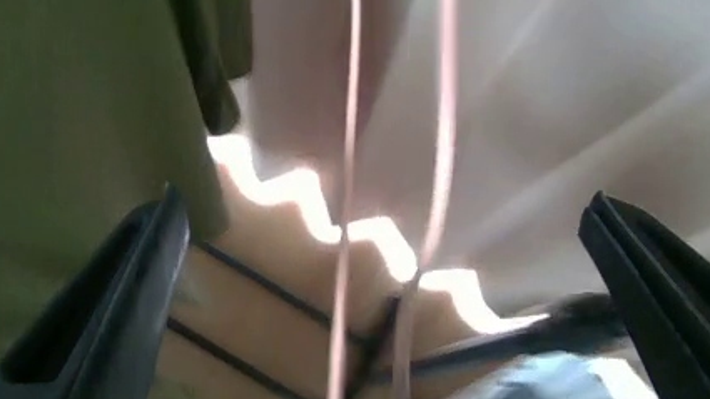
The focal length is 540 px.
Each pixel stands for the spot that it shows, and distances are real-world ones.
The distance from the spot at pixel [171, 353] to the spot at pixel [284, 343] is 19.8 centimeters.
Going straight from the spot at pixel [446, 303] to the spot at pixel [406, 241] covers 14.1 centimeters.
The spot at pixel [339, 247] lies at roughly 103.0 centimeters from the camera.
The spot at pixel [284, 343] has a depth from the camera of 96.2 centimeters.
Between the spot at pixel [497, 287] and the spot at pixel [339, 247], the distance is 30.9 centimeters.
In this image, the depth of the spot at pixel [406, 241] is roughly 105.9 centimeters.
